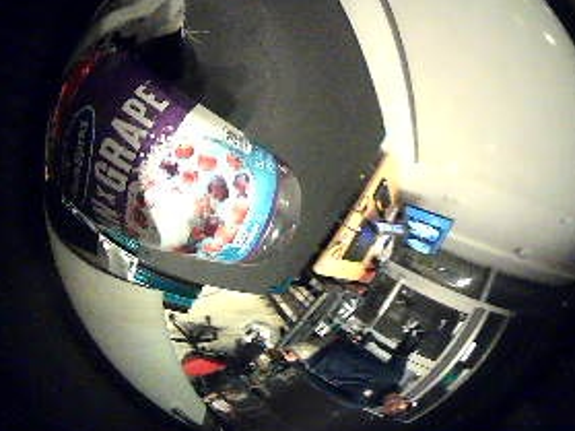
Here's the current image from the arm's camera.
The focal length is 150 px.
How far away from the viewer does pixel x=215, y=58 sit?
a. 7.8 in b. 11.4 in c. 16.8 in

a

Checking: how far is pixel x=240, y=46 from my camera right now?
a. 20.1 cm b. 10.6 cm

a

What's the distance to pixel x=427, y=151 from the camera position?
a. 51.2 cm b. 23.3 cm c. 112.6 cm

a

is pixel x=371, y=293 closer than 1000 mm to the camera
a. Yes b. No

b

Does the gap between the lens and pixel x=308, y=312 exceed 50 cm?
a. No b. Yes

b

